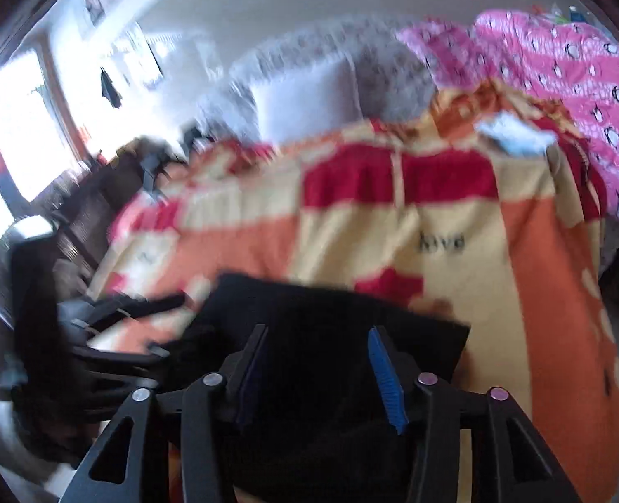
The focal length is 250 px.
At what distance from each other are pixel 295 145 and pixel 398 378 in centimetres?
72.6

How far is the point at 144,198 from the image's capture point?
778 millimetres

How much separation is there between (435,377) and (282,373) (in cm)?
9.6

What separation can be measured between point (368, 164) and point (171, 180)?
0.80m

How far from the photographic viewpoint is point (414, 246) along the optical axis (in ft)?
0.79

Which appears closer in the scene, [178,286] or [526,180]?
[526,180]

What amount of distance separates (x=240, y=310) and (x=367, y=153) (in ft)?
1.29

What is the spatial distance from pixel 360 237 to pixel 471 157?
18.0cm

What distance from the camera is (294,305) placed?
0.17 m

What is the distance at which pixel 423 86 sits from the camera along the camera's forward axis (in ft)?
2.21

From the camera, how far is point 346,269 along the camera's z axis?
25.1 centimetres

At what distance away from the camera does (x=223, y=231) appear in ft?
1.23

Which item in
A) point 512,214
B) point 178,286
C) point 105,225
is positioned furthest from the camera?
point 105,225

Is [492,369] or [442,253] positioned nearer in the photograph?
[492,369]

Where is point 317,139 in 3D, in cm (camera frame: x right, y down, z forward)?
(2.1, -30.3, 64.1)

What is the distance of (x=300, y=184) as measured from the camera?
0.33 meters

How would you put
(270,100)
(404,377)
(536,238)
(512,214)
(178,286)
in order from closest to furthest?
(404,377)
(536,238)
(512,214)
(178,286)
(270,100)

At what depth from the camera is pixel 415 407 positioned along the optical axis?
0.06 m

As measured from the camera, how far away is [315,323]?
0.511ft

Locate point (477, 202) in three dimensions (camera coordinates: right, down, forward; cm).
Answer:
(18.8, -5.8, 23.8)

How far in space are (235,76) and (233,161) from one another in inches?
18.21

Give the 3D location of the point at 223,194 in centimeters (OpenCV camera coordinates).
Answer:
(-13.8, -9.2, 38.9)

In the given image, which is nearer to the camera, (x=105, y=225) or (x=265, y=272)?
(x=265, y=272)
